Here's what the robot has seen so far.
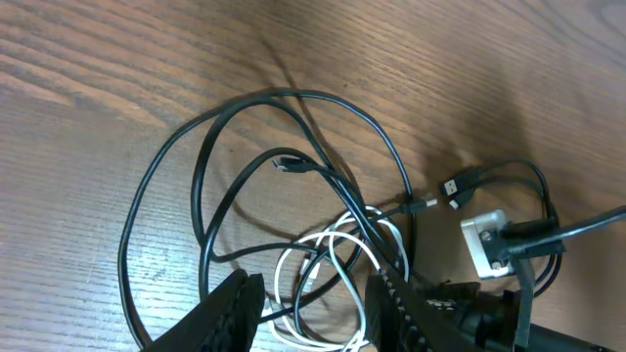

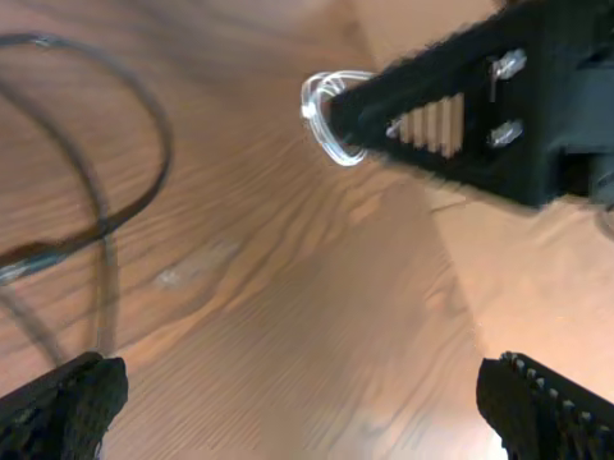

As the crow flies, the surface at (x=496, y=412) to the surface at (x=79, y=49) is 33 centimetres.
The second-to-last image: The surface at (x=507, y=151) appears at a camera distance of 33 centimetres.
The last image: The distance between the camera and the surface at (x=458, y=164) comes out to 14 centimetres.
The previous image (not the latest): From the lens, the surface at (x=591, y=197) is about 37 centimetres away.
